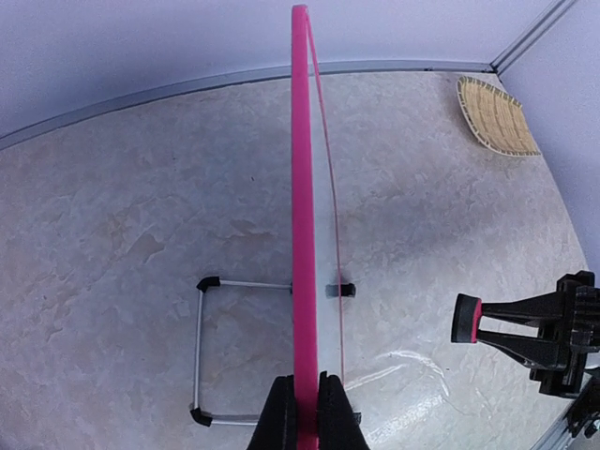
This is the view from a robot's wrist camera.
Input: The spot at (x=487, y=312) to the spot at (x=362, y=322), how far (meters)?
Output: 0.165
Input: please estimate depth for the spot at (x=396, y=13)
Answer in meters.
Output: 0.431
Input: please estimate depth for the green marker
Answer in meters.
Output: Not in view
